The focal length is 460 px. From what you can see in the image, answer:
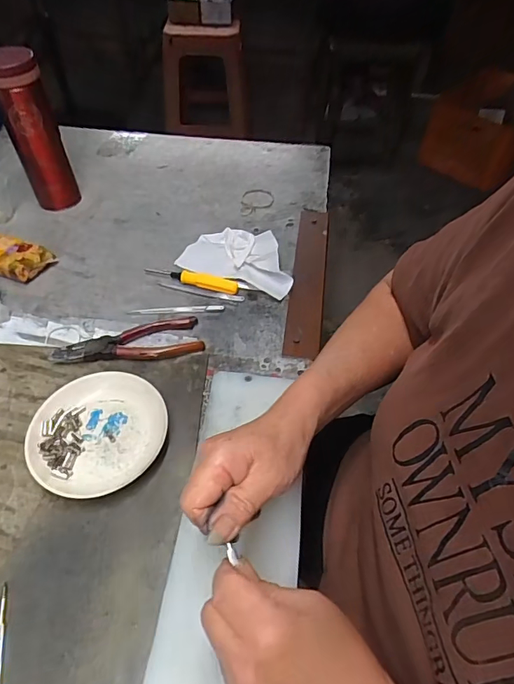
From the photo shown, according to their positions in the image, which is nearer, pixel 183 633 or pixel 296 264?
pixel 183 633

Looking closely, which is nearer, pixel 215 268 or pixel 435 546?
pixel 435 546

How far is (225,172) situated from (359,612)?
58.8cm

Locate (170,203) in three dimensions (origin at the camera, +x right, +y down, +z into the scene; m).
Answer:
(-0.122, -0.195, 0.648)

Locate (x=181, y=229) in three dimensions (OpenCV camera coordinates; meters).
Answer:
(-0.101, -0.149, 0.610)

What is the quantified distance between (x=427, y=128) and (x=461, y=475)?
62.95 inches

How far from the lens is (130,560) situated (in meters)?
0.350

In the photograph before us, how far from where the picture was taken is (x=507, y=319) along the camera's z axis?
0.776ft

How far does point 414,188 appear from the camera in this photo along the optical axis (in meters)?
1.550

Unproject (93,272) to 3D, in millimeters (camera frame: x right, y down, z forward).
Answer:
(-199, -85, 559)

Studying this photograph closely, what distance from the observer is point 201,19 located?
4.645ft

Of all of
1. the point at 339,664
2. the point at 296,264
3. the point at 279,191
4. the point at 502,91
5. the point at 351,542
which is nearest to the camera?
the point at 339,664

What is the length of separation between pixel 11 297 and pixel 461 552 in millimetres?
512

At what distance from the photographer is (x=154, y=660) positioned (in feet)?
1.007

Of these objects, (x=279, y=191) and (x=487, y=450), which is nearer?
(x=487, y=450)

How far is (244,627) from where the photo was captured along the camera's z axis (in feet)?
0.770

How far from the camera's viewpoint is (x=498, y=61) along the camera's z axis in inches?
56.73

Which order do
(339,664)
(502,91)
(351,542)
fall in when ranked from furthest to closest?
1. (502,91)
2. (351,542)
3. (339,664)

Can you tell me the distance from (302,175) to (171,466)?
46.9 centimetres

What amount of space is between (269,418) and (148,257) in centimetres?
33.1

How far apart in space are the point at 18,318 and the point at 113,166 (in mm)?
325

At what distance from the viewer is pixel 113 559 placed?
0.351 m

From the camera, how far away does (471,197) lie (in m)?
1.522
